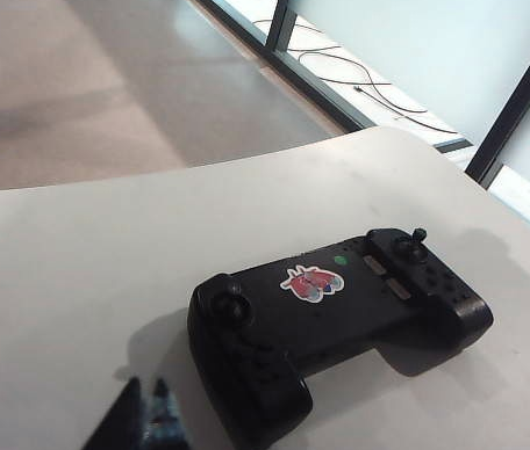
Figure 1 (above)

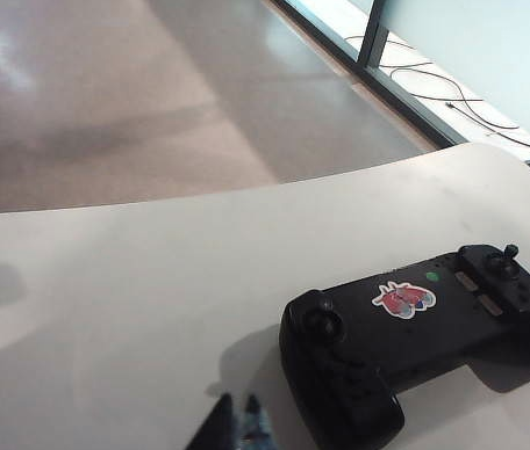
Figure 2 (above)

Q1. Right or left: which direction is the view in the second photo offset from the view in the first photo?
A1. left

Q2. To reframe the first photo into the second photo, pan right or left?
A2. left

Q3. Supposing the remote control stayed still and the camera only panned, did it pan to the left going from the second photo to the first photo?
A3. no

